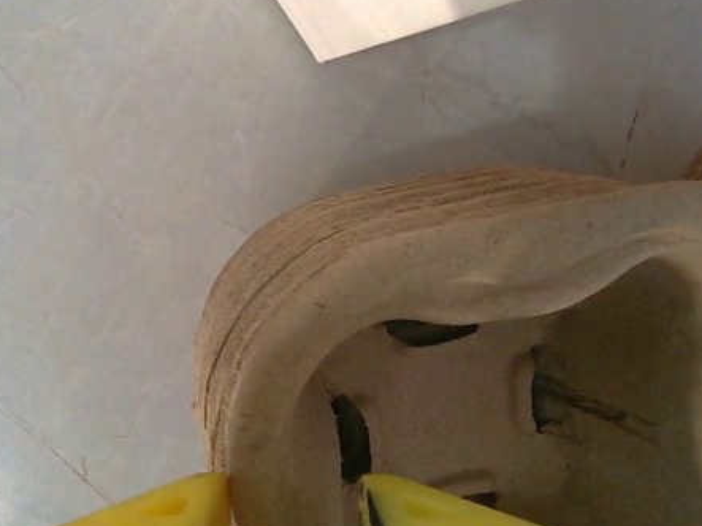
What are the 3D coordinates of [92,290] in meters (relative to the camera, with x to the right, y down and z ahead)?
(-0.069, 0.007, 0.161)

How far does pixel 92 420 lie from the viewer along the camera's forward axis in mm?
170

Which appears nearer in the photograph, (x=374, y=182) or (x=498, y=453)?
(x=498, y=453)

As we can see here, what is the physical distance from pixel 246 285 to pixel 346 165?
7.4cm

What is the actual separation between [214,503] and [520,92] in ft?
0.480

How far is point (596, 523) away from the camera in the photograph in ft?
0.473

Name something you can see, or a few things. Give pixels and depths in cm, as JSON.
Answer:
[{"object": "cardboard tray", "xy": [452, 254], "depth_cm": 8.8}]

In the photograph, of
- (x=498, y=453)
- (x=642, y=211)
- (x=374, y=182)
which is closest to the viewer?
(x=642, y=211)

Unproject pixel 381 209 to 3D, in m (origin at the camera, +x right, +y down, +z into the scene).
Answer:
(0.005, -0.009, 0.107)

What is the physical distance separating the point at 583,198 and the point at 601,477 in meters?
0.078

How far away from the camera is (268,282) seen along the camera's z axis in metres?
0.098

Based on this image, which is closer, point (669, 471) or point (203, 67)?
point (669, 471)

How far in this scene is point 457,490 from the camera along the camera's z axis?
0.500 feet

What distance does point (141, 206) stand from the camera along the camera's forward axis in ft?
0.523

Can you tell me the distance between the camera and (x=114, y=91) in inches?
5.93

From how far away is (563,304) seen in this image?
0.325 ft

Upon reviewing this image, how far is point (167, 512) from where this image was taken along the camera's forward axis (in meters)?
0.076

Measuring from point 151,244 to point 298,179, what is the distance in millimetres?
44
